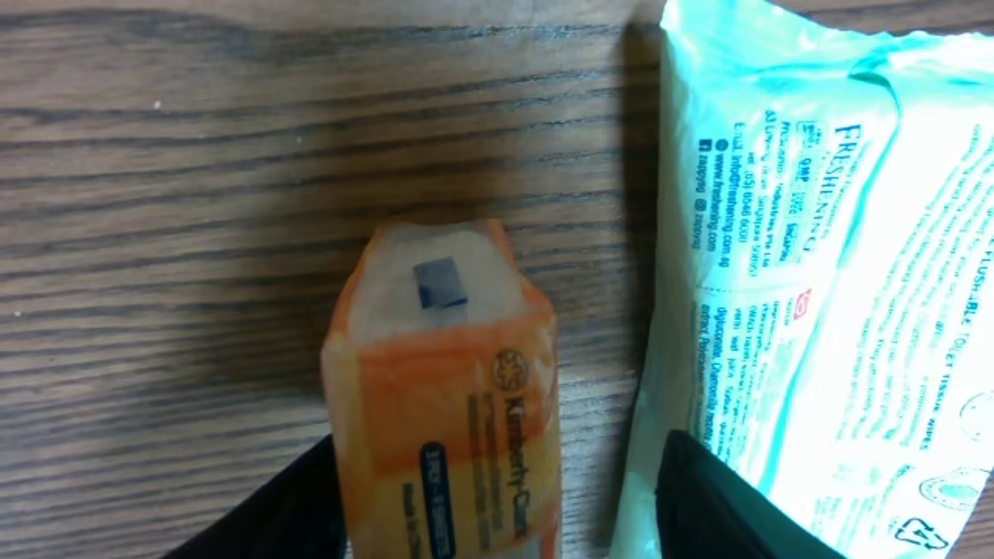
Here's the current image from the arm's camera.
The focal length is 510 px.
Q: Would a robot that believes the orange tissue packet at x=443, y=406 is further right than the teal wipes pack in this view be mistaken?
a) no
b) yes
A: b
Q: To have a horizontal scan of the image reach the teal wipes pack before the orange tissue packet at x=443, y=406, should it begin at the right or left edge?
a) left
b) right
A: b
